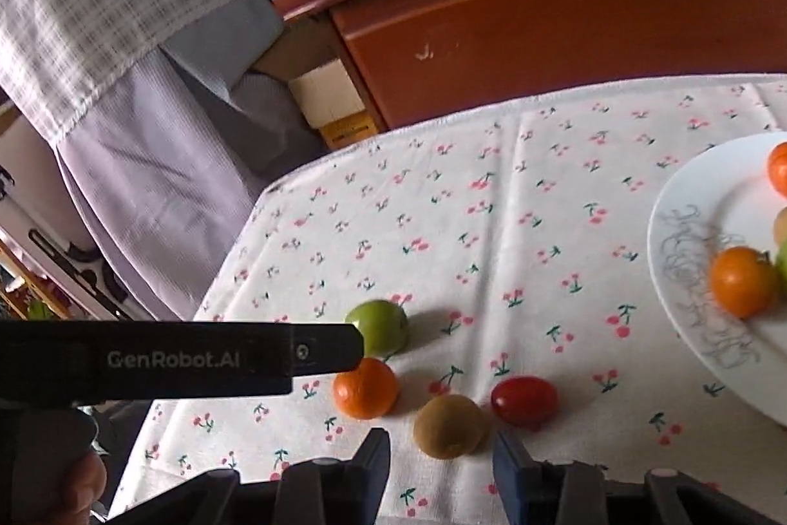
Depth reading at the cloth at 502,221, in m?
About 0.280 meters.
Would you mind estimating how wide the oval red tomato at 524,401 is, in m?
About 0.027 meters.
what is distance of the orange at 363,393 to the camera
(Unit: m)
About 0.210 meters.
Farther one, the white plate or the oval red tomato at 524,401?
The white plate.
